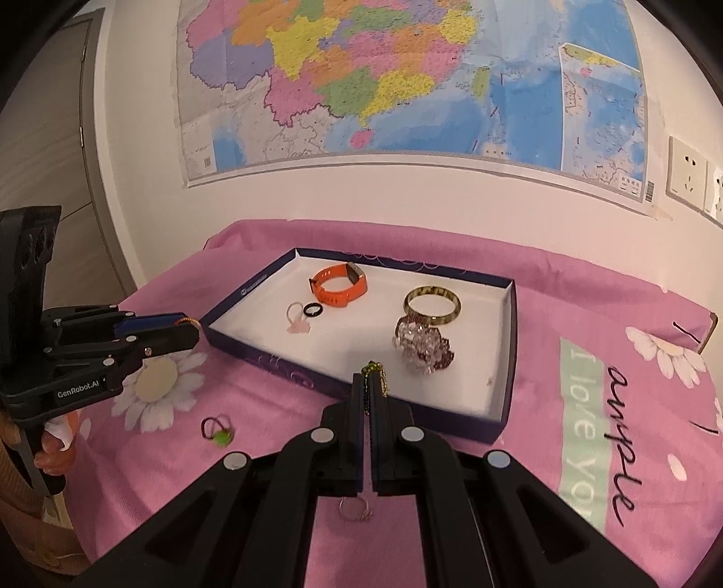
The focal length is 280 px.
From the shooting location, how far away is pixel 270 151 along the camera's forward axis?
0.42 metres

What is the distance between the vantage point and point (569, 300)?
308 millimetres

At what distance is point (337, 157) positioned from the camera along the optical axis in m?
0.38

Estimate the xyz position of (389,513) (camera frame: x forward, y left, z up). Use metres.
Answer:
(0.140, -0.016, -0.124)

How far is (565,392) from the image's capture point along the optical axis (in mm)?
190

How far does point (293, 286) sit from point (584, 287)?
0.41 metres

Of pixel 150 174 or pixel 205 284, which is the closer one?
pixel 205 284

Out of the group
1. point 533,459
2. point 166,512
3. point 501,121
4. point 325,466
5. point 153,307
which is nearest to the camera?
point 166,512

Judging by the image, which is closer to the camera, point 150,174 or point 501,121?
point 501,121

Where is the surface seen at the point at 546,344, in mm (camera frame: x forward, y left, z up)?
(235, -186, -32)

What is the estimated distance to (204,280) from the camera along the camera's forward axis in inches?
16.22

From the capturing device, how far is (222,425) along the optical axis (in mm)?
190

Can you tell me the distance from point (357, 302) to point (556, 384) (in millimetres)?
229

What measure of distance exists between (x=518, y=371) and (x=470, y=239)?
20.9 centimetres

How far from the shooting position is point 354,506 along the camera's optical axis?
145 millimetres

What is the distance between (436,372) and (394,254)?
0.23 metres

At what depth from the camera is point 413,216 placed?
0.39 metres
